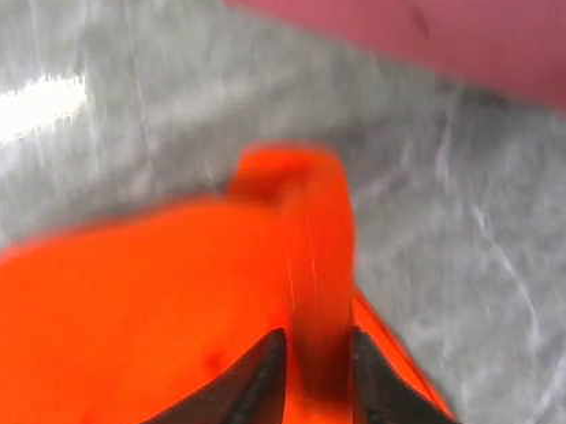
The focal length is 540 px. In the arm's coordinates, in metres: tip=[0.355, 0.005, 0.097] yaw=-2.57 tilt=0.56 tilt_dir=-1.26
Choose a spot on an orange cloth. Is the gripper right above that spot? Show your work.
Orange cloth: at (86, 331)
Spot straight below the gripper: (294, 255)
Gap right in the image ≈ -0.087 m
Gap up in the image ≈ -0.027 m
Image right, in the arm's axes = (cos(yaw), sin(yaw)) = (cos(-2.57), sin(-2.57)) = (-0.841, -0.541)
Image up, in the arm's axes = (-sin(yaw), cos(yaw)) = (0.541, -0.841)
Move = gap right × image right + gap up × image up = -0.087 × (-0.841, -0.541) + (-0.027) × (0.541, -0.841) = (0.059, 0.070) m
Target = tip + move = (0.355, 0.005) + (0.059, 0.070) = (0.414, 0.075) m
Length of the move = √(0.059² + 0.070²) = 0.092 m
Lined up (within 0.02 m)? 0.092 ≥ 0.02, so no
